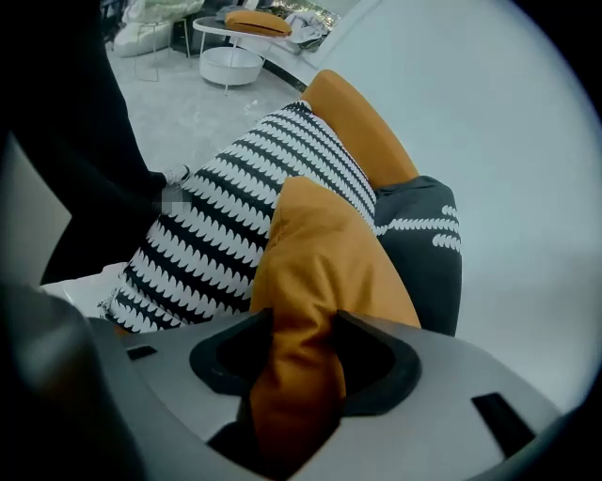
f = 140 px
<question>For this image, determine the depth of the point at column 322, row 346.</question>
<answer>90 millimetres</answer>
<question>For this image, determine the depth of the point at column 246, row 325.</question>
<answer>65 millimetres</answer>
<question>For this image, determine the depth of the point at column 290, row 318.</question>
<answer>90 millimetres</answer>
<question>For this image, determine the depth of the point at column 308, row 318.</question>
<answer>86 millimetres</answer>
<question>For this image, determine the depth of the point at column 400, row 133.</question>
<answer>846 millimetres</answer>
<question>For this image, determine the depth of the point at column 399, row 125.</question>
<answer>830 millimetres</answer>
